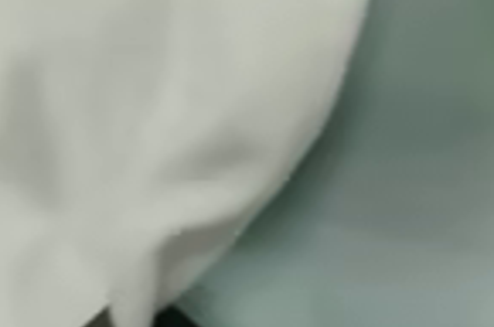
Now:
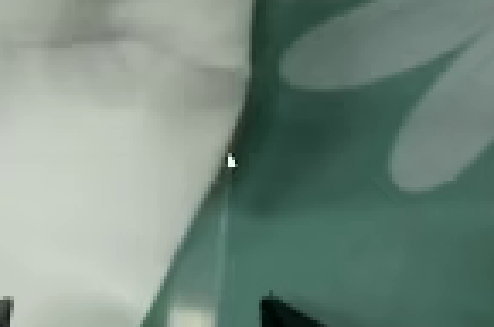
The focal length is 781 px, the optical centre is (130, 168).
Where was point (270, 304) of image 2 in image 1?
on the gripper
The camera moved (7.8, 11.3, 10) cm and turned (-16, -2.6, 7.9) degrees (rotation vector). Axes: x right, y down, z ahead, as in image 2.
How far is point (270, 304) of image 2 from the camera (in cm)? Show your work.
Match in image 1: it moves with the camera, so can't triangulate
Depth by eye ~ 18.8 cm
